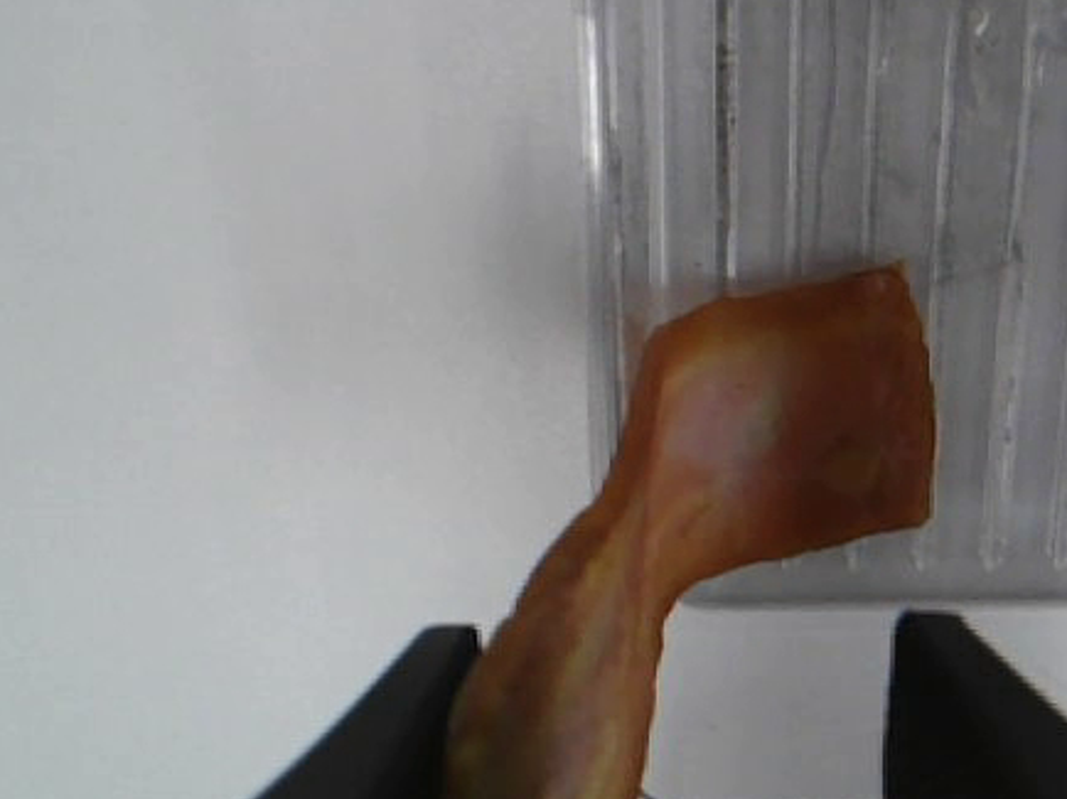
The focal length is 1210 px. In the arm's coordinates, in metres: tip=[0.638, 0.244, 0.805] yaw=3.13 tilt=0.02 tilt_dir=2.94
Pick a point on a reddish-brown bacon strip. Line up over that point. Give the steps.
Reddish-brown bacon strip: pixel (733, 451)
Where the gripper would land: (665, 459)
Gap right in the picture ≈ 0.011 m
Gap up in the picture ≈ -0.003 m
Picture right, in the arm's axes = (cos(yaw), sin(yaw)) = (cos(3.13), sin(3.13)) = (-1.000, 0.012)
Picture up, in the arm's axes = (-sin(yaw), cos(yaw)) = (-0.012, -1.000)
Move = gap right × picture right + gap up × picture up = 0.011 × (-1.000, 0.012) + (-0.003) × (-0.012, -1.000) = (-0.011, 0.003) m
Target = tip + move = (0.638, 0.244) + (-0.011, 0.003) = (0.627, 0.247) m
Distance to move = √((-0.011)² + 0.003²) = 0.011 m
Lined up before moving (within 0.02 m)? 0.011 < 0.02, so yes
